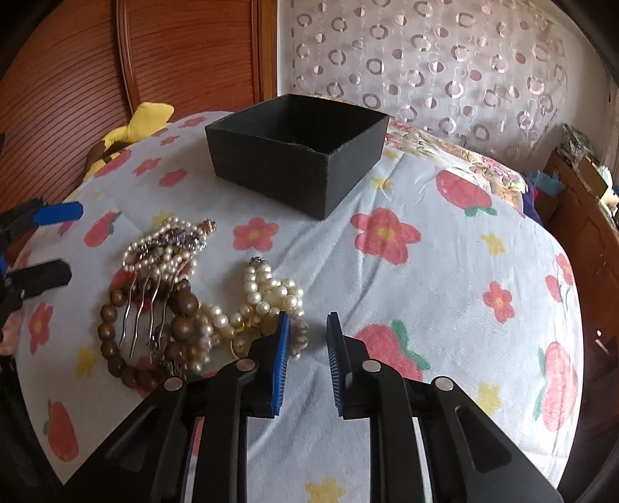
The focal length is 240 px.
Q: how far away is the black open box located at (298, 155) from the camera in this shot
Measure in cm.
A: It's roughly 14.5 centimeters from the lens.
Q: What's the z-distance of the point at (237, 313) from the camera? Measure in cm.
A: Its depth is about 12.5 centimeters.
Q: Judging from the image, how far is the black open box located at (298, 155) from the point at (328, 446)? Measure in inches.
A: It comes to 6.7 inches.
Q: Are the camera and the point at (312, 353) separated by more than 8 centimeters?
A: yes
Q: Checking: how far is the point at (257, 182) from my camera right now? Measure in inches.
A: Depth: 7.4 inches.
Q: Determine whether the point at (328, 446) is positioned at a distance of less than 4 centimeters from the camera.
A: no
